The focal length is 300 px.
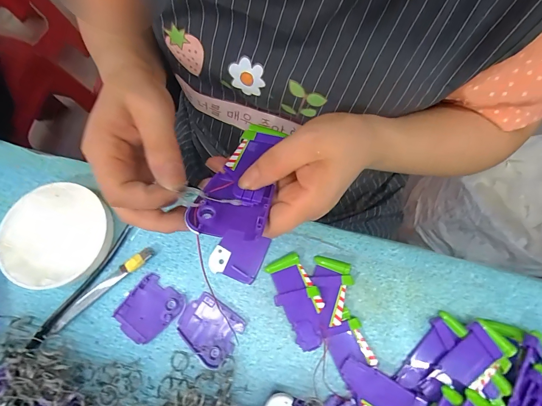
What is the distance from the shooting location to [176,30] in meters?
0.26

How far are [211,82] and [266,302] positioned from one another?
0.744ft

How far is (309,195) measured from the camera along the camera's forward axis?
20.3 cm

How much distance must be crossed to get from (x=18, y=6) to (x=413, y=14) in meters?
1.72

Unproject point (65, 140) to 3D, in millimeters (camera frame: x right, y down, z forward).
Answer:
(-778, -235, 1139)

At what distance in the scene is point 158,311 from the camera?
30.8 cm

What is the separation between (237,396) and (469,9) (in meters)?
0.36

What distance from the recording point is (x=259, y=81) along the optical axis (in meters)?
0.27

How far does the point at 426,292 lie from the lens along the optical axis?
31.4 cm

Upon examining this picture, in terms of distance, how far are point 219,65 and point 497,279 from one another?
0.35 m

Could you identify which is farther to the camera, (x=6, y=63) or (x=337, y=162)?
(x=6, y=63)

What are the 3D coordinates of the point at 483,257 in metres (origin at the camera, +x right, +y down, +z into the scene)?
(0.483, 0.125, 0.687)

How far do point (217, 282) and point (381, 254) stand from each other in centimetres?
17.8

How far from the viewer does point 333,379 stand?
293 mm

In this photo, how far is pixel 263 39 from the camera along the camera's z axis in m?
0.24

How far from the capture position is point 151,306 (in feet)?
1.01

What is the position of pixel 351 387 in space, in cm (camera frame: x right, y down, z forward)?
(7.6, 17.5, 28.5)

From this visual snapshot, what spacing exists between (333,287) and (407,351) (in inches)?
3.73

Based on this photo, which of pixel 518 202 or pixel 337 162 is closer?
pixel 337 162

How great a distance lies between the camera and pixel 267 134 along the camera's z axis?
0.26 metres

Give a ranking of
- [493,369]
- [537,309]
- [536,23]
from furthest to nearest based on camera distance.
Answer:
[537,309] → [493,369] → [536,23]

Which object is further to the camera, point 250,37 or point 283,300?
point 283,300

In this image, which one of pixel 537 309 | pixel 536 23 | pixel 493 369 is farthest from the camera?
pixel 537 309
